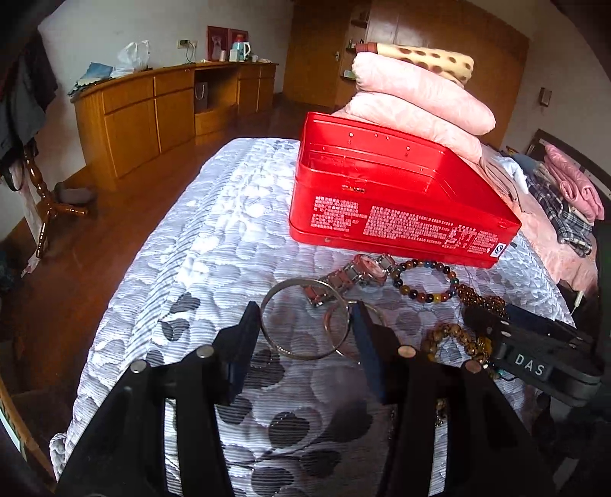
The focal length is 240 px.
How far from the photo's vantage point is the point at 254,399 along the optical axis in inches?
4.25

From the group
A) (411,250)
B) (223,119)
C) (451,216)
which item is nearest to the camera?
(451,216)

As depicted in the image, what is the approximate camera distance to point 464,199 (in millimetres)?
289

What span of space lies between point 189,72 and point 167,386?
6.092ft

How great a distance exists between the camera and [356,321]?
10.1 centimetres

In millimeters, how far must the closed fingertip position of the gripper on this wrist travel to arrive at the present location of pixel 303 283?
18

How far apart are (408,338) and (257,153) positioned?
31.3 cm

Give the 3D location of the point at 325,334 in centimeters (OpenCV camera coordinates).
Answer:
(1.2, 5.3, 14.3)

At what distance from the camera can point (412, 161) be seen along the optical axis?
0.358 meters

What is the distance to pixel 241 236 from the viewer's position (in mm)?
199

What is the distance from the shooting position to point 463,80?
66.1 cm

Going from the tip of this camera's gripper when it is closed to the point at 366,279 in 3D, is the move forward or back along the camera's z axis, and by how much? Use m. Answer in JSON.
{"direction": "forward", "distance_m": 0.036}

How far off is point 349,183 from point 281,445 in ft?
0.555

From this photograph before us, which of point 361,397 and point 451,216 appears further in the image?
point 451,216

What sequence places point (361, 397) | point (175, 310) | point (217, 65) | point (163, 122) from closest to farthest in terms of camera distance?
point (361, 397), point (175, 310), point (163, 122), point (217, 65)

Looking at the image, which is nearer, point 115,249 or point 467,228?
point 467,228

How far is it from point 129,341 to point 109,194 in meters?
1.519

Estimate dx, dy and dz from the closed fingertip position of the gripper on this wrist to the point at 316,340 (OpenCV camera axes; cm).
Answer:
(0.6, 2.1, 0.9)

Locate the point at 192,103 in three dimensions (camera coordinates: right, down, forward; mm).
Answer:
(-841, -1082, 1325)

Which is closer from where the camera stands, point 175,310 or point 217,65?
point 175,310

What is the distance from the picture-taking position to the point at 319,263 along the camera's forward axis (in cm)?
19.0

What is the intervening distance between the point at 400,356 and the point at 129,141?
1568 millimetres

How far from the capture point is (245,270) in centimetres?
17.2

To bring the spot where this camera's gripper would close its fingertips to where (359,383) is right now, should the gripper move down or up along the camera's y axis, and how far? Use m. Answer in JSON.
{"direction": "down", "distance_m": 0.044}

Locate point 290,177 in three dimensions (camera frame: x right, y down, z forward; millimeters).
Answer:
(-20, -93, 287)

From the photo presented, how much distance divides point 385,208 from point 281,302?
104 mm

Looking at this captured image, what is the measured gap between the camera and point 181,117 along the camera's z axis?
1.295 m
